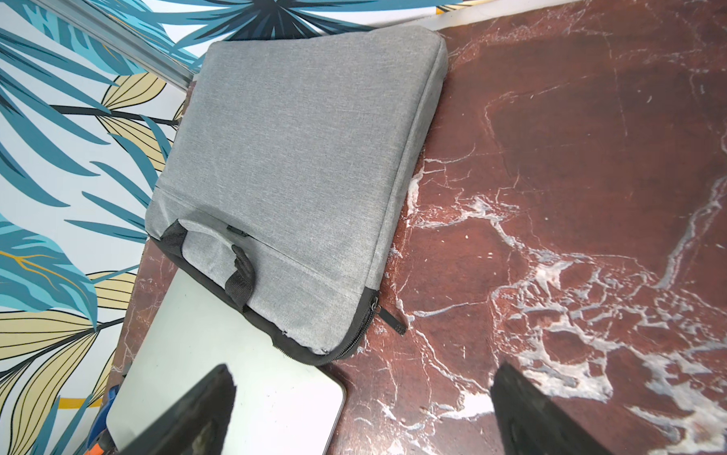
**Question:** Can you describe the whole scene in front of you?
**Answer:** A grey zipped bag with a handle lies on a reddish-brown marbled surface, partly over a flat silver item with rounded corners that looks like a closed laptop. Behind them and to the left is a white background patterned with blue and yellow leaves. Two dark, blurred gripper fingers show at the bottom of the view.

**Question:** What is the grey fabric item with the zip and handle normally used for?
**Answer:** Carrying and protecting a laptop

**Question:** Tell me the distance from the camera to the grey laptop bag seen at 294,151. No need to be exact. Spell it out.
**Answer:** thirty centimetres

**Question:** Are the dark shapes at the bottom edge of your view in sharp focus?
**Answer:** No, the dark shapes at the bottom edge are blurry, while the surface beyond them is much clearer.

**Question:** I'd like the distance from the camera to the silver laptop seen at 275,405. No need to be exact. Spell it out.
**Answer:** twenty-seven centimetres

